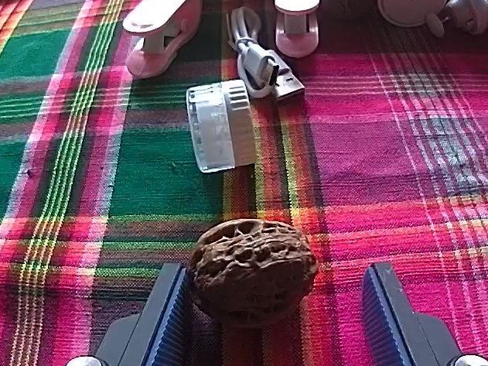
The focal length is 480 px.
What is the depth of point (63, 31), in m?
0.216
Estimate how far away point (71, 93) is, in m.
0.185
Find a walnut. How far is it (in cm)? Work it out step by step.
Pixel: (254, 271)
Endpoints: (190, 273), (316, 273)
Apparent size = 316 - 190 = 126 px
Actual size ≈ 3.0 cm
Depth = focal length · actual size / apparent size = 480 · 3.0 / 126 = 11.4 cm
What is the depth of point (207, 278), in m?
0.110
